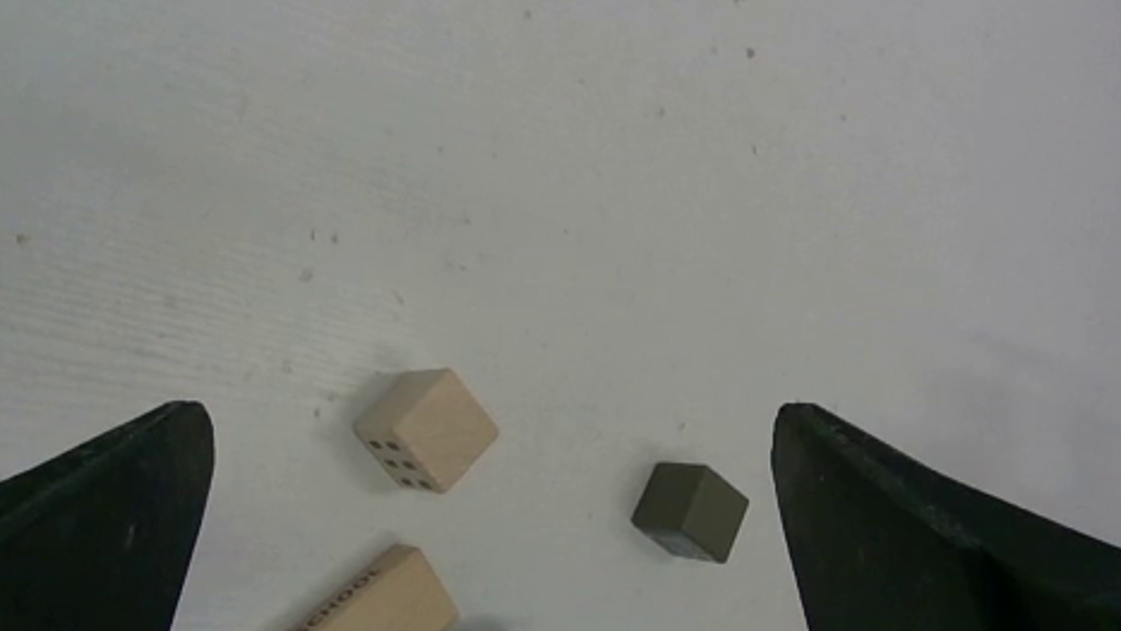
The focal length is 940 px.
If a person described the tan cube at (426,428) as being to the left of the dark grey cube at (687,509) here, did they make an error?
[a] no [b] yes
[a]
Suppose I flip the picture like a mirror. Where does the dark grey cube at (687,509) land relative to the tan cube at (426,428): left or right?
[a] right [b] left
[b]
